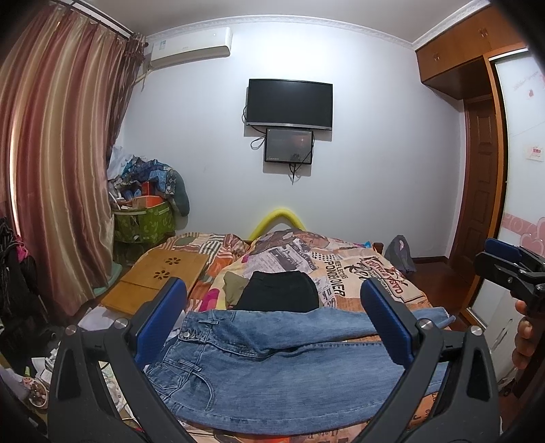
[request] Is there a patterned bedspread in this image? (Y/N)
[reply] Y
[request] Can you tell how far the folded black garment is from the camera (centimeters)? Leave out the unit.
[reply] 62.5
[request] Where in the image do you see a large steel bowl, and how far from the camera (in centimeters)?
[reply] No large steel bowl in this image
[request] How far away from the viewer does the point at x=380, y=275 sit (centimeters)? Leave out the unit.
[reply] 73.3
